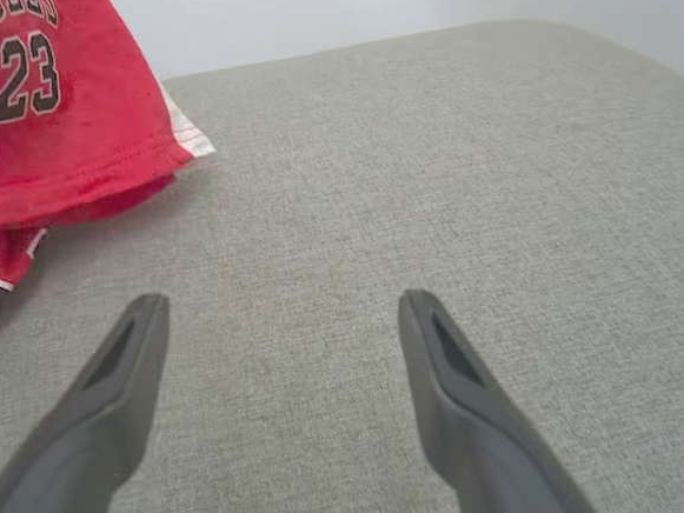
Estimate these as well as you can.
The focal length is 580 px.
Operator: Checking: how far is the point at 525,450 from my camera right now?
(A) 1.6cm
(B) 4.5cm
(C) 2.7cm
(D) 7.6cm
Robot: (D)
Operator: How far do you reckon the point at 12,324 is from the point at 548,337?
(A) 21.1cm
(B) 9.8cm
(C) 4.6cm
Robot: (A)
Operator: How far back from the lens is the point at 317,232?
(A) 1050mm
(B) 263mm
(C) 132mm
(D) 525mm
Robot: (B)
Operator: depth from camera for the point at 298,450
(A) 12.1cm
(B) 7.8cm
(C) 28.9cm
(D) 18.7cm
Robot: (D)
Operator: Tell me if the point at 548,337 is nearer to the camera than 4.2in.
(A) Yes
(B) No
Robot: (B)
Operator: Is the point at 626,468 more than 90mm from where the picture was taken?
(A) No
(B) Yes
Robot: (B)
